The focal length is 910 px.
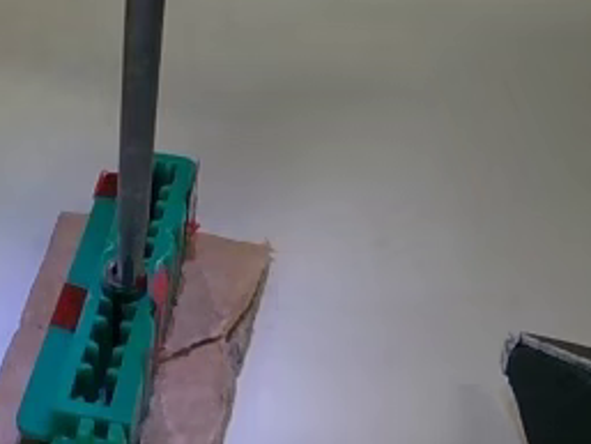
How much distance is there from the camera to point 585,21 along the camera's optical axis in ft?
0.65

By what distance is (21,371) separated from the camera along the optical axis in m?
0.10

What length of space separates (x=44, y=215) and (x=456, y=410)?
0.205ft

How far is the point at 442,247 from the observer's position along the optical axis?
5.43 inches

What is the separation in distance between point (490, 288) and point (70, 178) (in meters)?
0.06

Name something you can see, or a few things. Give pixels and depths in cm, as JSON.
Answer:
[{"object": "green block", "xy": [111, 337], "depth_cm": 9.9}]

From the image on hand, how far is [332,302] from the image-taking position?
0.413ft

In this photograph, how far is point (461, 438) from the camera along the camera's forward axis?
0.367ft

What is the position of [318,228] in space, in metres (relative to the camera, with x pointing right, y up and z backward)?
(0.003, -0.001, -0.138)

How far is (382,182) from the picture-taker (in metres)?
0.15

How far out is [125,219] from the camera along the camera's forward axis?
0.09 m

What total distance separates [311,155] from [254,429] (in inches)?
2.23

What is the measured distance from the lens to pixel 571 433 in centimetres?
9.2

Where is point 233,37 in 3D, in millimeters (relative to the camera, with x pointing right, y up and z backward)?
(-12, 35, -177)
